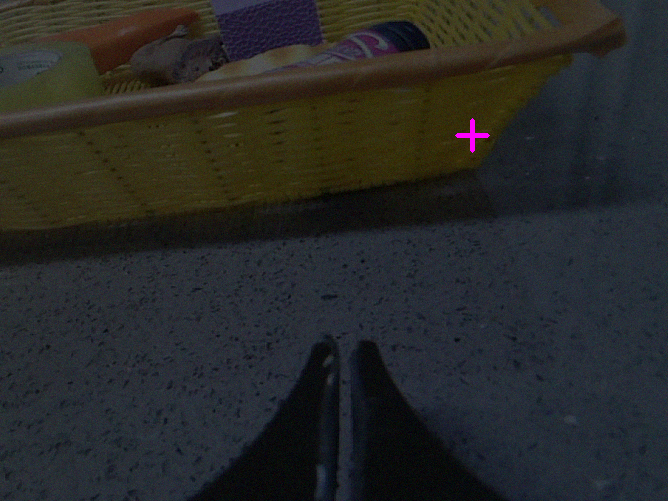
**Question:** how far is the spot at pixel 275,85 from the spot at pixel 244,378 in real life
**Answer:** 9.6 centimetres

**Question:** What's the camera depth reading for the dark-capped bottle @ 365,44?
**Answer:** 23.2 centimetres

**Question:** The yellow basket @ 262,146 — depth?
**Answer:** 19.3 centimetres

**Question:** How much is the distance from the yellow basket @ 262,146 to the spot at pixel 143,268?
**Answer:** 7.8 centimetres

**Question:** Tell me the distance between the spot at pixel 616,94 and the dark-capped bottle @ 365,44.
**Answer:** 15.4 centimetres

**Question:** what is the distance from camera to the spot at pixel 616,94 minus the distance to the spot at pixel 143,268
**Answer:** 6.7 centimetres

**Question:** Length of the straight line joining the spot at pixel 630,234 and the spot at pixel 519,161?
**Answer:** 6.6 centimetres

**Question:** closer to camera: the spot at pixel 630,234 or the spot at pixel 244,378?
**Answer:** the spot at pixel 244,378

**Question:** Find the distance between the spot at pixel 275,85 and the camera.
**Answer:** 16.4 centimetres

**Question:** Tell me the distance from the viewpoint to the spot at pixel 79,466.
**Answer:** 15.2 centimetres

